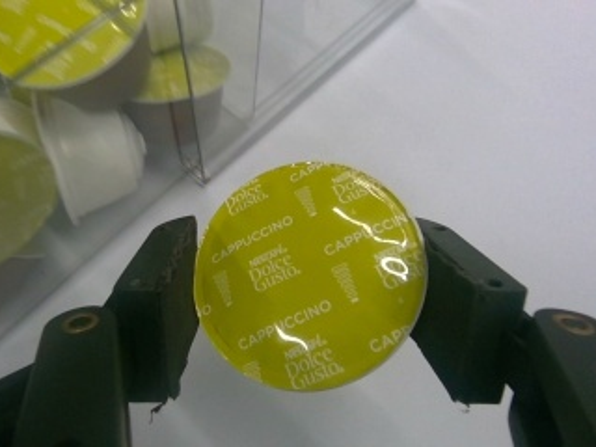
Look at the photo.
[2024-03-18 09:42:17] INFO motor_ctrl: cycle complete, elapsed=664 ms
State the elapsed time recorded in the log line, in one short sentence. The elapsed time was 664 ms.
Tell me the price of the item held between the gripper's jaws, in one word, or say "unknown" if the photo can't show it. Unknown
Are the camera and the coffee capsule seen at (311, 278) more than 18 cm apart? no
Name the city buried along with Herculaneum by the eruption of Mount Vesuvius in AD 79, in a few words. The Roman city of Pompeii
Camera distance of point (416, 423)? Report lengths in centimetres. around 16.7 cm
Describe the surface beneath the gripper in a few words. A plain white surface
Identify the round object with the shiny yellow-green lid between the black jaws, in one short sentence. It is a Nescafé Dolce Gusto cappuccino capsule.
